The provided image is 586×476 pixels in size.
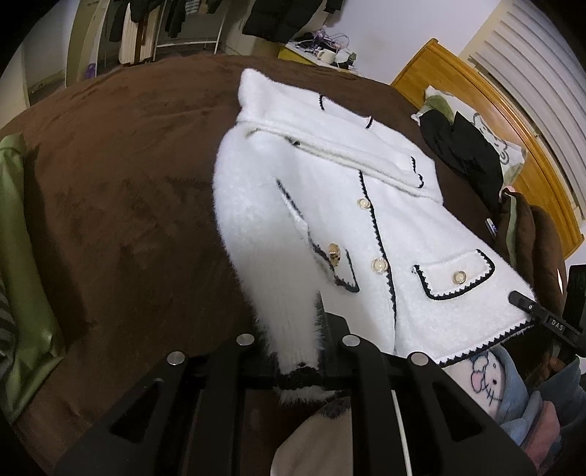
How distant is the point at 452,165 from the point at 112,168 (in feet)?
3.202

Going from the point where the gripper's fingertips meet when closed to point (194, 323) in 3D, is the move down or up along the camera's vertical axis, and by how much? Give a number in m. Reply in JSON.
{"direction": "down", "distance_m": 0.035}

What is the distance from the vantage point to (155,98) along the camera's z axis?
0.885 feet

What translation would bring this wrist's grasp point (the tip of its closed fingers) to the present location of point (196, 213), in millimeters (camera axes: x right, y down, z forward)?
(-99, -64, 86)

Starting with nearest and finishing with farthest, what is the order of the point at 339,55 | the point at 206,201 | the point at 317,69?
the point at 206,201 → the point at 317,69 → the point at 339,55

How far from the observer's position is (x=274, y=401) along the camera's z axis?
15.9 centimetres

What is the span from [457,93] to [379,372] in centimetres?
138.8

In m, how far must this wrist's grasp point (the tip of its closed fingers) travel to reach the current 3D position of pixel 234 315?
0.082

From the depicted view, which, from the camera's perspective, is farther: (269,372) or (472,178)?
(472,178)

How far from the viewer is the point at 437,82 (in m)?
0.814

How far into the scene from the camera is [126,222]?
18.1 centimetres

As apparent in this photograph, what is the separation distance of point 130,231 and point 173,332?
0.106 metres

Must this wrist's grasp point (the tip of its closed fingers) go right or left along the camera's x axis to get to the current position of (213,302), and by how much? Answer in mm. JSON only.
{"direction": "left", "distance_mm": 70}

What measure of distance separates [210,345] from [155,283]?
7.2 cm

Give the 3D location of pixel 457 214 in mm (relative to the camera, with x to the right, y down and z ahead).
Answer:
(450, -74, 494)

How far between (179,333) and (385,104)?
3.057 ft

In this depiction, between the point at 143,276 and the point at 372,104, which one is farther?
the point at 372,104

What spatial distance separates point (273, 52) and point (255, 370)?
1880mm

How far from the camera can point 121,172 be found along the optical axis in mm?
199

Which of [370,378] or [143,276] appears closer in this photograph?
[370,378]

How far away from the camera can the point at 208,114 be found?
295 mm

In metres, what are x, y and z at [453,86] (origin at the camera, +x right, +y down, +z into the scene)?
(0.870, -0.839, 0.760)

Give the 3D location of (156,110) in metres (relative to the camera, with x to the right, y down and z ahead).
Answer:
(-0.214, -0.206, 0.261)

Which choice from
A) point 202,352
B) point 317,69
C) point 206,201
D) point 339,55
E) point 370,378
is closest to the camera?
point 370,378

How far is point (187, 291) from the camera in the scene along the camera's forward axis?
179mm

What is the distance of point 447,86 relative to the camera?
78.4 centimetres

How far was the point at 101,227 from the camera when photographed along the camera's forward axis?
165 mm
